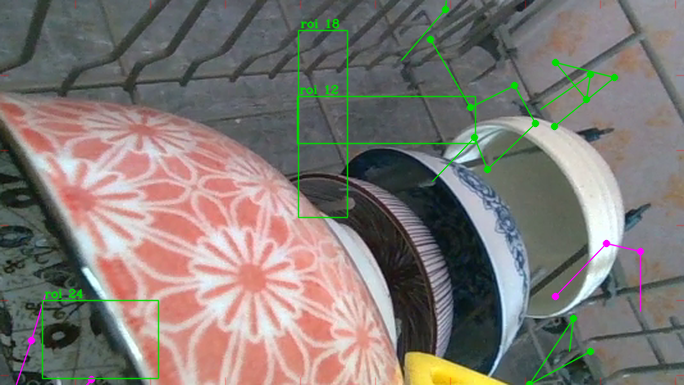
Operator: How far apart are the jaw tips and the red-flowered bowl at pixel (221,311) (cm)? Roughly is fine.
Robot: Approx. 5 centimetres
